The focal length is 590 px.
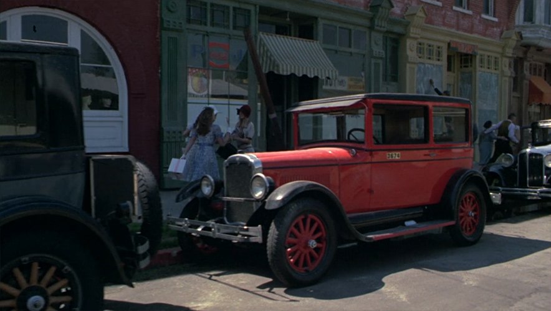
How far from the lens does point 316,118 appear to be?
7625mm

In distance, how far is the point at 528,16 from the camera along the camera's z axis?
2412cm

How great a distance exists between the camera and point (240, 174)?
6324 mm

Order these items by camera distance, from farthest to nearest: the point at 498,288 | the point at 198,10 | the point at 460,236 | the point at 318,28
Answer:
the point at 318,28 > the point at 198,10 > the point at 460,236 > the point at 498,288

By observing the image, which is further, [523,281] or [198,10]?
[198,10]

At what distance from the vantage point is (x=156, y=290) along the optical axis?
5863 millimetres

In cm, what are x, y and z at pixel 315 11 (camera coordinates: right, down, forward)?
(101, -361, 1493)

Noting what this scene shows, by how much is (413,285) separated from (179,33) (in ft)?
26.0

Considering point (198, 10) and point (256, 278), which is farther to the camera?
point (198, 10)

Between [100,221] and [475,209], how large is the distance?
537 cm

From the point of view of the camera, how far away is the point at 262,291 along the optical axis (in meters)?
5.79

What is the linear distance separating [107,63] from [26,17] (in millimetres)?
1647

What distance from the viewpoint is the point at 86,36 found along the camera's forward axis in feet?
36.8

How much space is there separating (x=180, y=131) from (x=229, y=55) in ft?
7.15

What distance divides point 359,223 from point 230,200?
154cm

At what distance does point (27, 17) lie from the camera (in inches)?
411

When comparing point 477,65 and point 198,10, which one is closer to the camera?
point 198,10

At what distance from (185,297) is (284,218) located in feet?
3.92

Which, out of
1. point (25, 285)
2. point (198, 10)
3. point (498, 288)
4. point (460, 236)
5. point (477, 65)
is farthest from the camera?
point (477, 65)

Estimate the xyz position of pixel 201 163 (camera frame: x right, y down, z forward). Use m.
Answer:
(-1.08, 0.11, 8.64)

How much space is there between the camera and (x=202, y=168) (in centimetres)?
866

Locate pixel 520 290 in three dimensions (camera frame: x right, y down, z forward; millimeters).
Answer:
(2420, 1325, 5867)

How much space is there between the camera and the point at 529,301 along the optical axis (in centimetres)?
549
